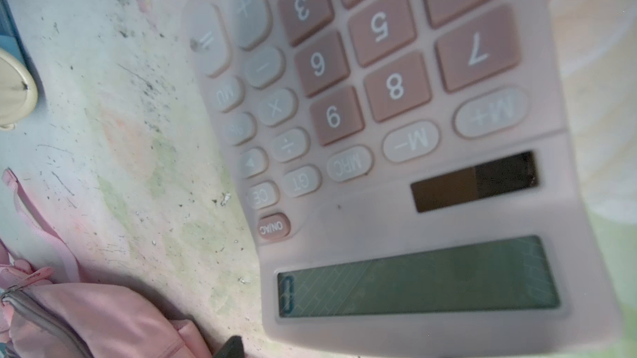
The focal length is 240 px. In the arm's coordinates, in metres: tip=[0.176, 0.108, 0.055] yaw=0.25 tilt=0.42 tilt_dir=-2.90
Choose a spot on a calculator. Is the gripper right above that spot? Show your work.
Calculator: at (384, 103)
Spot straight below the gripper: (324, 344)
Error right in the picture ≈ 0.011 m
Error up in the picture ≈ 0.082 m
Picture right, in the arm's axes = (cos(yaw), sin(yaw)) = (cos(0.25), sin(0.25)) = (0.969, 0.247)
Picture up, in the arm's axes = (-sin(yaw), cos(yaw)) = (-0.247, 0.969)
Move = error right × picture right + error up × picture up = 0.011 × (0.969, 0.247) + 0.082 × (-0.247, 0.969) = (-0.010, 0.082) m
New position = tip + move = (0.176, 0.108) + (-0.010, 0.082) = (0.166, 0.190) m
Length of the move = √((-0.010)² + 0.082²) = 0.083 m
Lined up (within 0.02 m)? 0.083 ≥ 0.02, so no
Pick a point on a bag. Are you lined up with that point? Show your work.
Bag: at (96, 353)
Spot straight below the gripper: (324, 344)
Error right in the picture ≈ -0.195 m
Error up in the picture ≈ -0.095 m
Picture right, in the arm's axes = (cos(yaw), sin(yaw)) = (cos(0.25), sin(0.25)) = (0.969, 0.247)
Picture up, in the arm's axes = (-sin(yaw), cos(yaw)) = (-0.247, 0.969)
Move = error right × picture right + error up × picture up = -0.195 × (0.969, 0.247) + (-0.095) × (-0.247, 0.969) = (-0.165, -0.140) m
New position = tip + move = (0.176, 0.108) + (-0.165, -0.140) = (0.011, -0.032) m
Length of the move = √((-0.165)² + (-0.140)²) = 0.216 m
Lined up (within 0.02 m)? 0.216 ≥ 0.02, so no
